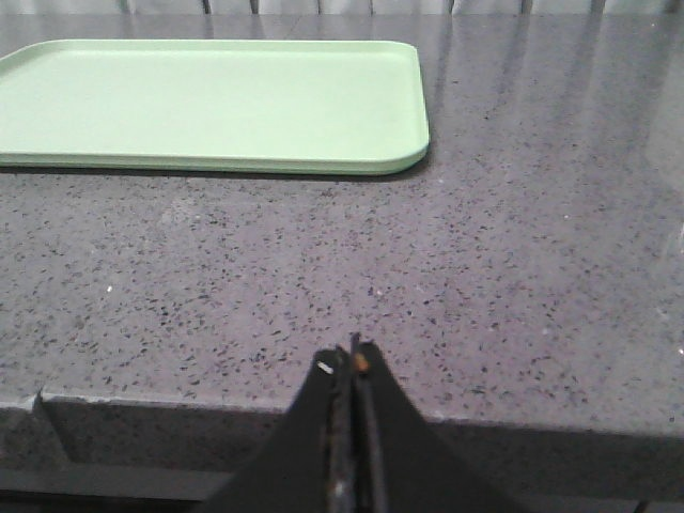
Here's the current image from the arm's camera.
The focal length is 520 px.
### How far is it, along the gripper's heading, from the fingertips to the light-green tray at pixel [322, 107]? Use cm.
30.7 centimetres.

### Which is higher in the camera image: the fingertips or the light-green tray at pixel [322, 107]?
The light-green tray at pixel [322, 107].

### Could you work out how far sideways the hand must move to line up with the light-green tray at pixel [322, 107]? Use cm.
Left 1.8 centimetres.

